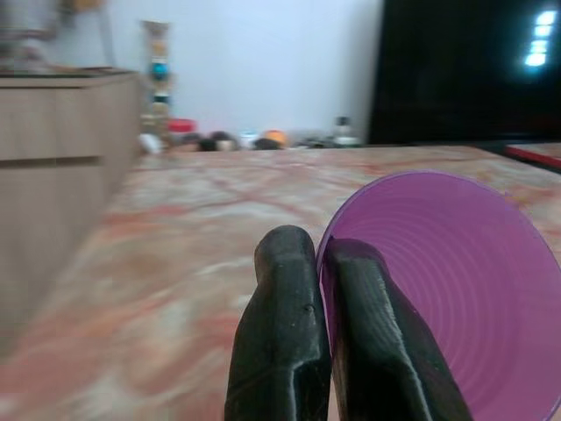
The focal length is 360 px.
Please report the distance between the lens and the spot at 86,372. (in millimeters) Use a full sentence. Seen from the camera, the spot at 86,372 lies at a depth of 257 mm.
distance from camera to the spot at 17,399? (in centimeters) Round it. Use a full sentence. The depth of the spot at 17,399 is 24 cm.
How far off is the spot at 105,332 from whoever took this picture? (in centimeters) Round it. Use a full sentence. From where the picture was taken, the spot at 105,332 is about 29 cm away.
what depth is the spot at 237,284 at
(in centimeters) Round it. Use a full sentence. The camera is separated from the spot at 237,284 by 36 cm.
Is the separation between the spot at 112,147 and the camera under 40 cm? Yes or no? no
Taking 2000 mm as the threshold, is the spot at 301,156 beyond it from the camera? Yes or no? no
